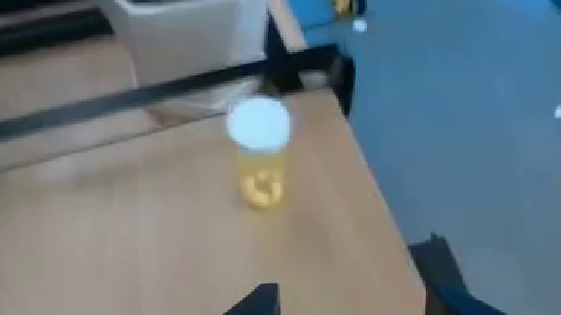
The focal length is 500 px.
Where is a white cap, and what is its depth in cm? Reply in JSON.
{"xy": [259, 118], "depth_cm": 20.7}
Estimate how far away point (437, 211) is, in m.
1.394
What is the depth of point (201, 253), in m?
0.244
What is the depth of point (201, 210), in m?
0.254
